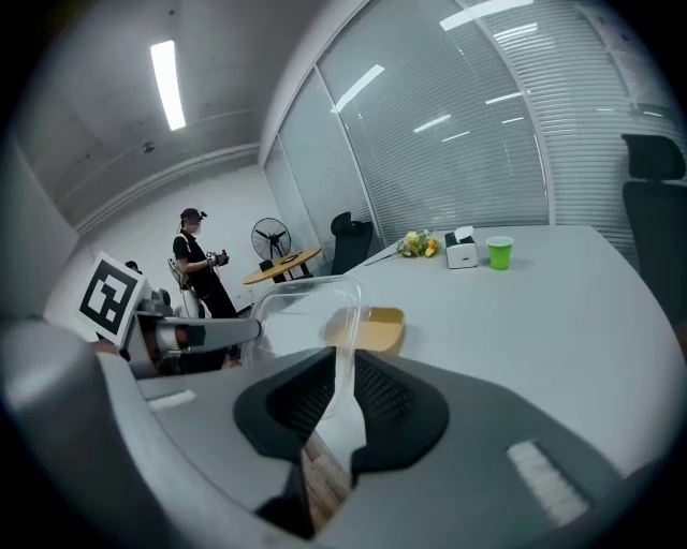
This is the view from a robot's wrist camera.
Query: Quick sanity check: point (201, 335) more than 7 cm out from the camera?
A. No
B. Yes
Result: B. Yes
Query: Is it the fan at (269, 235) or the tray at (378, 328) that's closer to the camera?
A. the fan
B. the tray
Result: B. the tray
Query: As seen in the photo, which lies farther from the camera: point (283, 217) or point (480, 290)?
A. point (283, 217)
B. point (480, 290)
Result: A. point (283, 217)
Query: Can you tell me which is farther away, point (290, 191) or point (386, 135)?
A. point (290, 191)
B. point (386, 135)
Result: A. point (290, 191)
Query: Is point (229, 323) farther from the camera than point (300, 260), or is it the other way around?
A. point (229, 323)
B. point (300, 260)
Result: B. point (300, 260)
